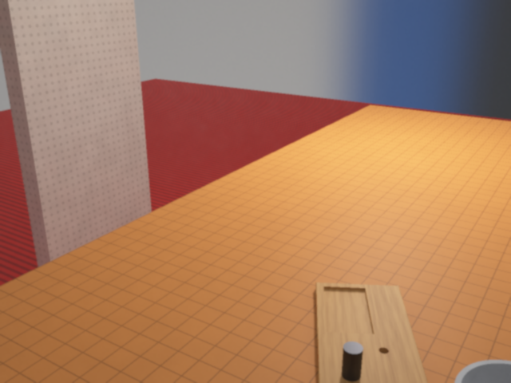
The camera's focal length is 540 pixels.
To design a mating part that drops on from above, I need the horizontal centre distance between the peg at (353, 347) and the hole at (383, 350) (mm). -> 53 millimeters
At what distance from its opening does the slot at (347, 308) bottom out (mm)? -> 4 millimeters
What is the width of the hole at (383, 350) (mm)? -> 10 millimeters
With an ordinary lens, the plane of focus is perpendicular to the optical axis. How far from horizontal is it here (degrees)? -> 69°
